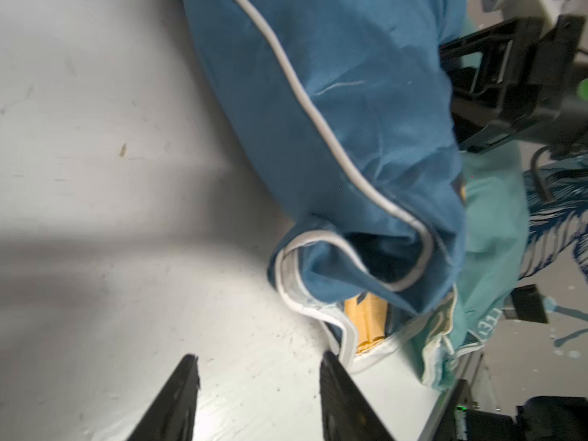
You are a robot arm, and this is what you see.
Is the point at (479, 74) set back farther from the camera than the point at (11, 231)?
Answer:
yes
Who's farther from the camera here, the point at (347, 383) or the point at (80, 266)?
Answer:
the point at (80, 266)
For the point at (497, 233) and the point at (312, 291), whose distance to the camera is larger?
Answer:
the point at (497, 233)
